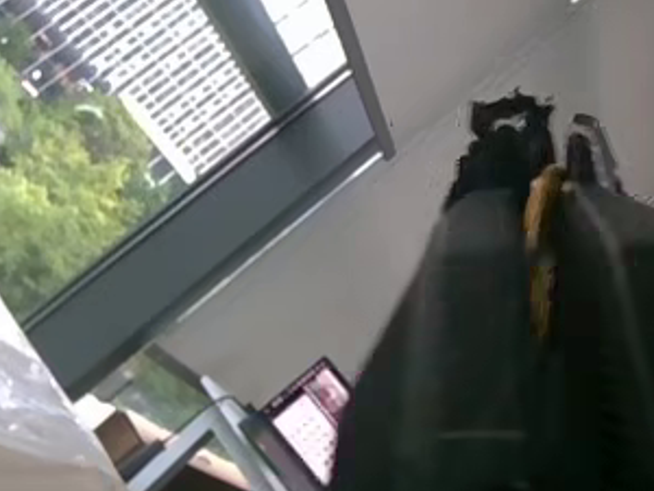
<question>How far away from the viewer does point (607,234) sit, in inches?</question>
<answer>2.9 in</answer>
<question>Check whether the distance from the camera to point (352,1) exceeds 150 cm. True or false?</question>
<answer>false</answer>
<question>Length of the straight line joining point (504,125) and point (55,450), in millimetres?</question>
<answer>628 mm</answer>
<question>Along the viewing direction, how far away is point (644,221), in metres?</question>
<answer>0.077 m</answer>
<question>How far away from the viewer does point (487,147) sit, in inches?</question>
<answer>4.1 in</answer>
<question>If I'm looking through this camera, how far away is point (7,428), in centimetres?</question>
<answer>62.4 cm</answer>
